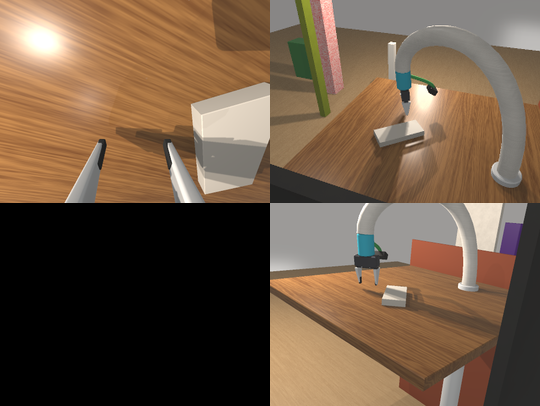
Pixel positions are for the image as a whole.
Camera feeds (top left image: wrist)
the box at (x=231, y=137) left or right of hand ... right
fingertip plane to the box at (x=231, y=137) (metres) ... 0.007
